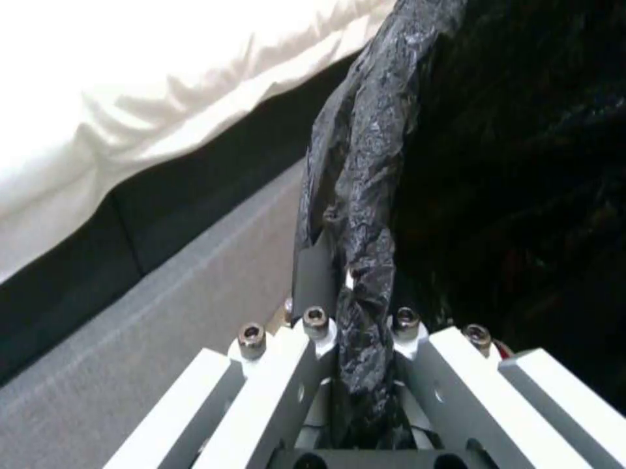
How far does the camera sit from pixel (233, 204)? 527 mm
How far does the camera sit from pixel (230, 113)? 430 mm
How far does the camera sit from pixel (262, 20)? 418 mm
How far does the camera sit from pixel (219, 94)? 407 mm
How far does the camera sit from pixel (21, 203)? 269 mm
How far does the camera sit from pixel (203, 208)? 484 mm
